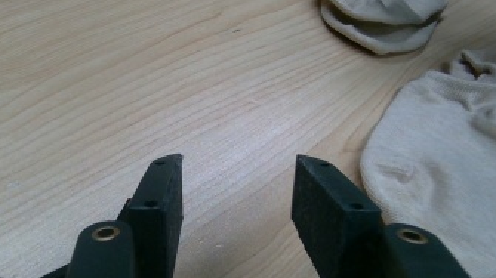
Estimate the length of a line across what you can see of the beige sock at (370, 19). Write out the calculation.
Physical size: about 8.4 cm
Endpoints: (324, 19), (437, 19)
Apparent size = 437 - 324 = 113 px
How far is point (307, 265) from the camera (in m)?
0.134
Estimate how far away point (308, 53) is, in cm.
20.8
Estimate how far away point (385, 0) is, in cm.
22.2
